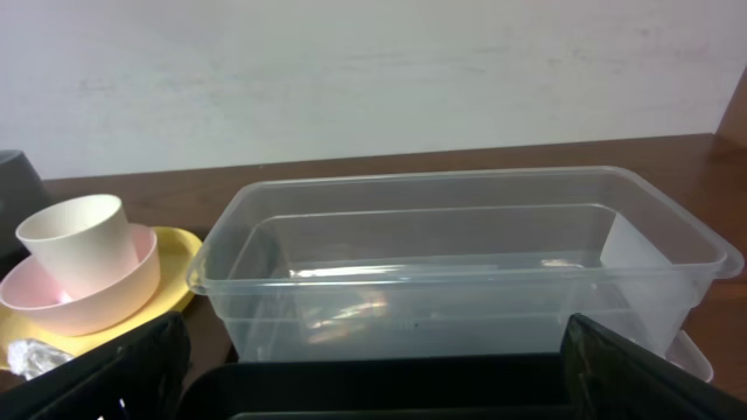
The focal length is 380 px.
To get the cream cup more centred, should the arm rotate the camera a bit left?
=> Yes.
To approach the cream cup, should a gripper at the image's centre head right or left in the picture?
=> Left.
